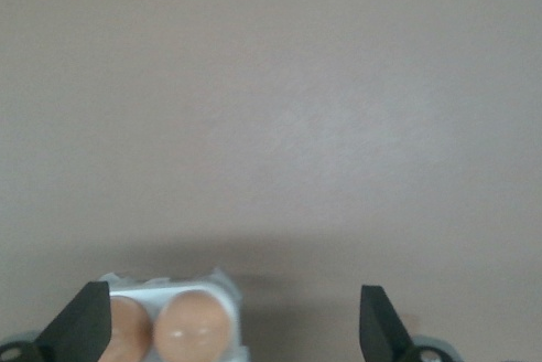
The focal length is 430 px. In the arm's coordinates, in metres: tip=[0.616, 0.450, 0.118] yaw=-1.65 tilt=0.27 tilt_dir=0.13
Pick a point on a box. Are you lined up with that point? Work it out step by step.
Box: at (226, 290)
Going straight down, the gripper lands at: (260, 256)
Gap right in the image ≈ -0.021 m
Gap up in the image ≈ -0.019 m
Image right, in the arm's axes = (cos(yaw), sin(yaw)) = (cos(-1.65), sin(-1.65)) = (-0.079, -0.997)
Image up, in the arm's axes = (-sin(yaw), cos(yaw)) = (0.997, -0.079)
Move = gap right × image right + gap up × image up = -0.021 × (-0.079, -0.997) + (-0.019) × (0.997, -0.079) = (-0.017, 0.022) m
Target = tip + move = (0.616, 0.450) + (-0.017, 0.022) = (0.599, 0.472) m
Length of the move = √((-0.017)² + 0.022²) = 0.028 m
Lined up (within 0.02 m)? 0.028 ≥ 0.02, so no
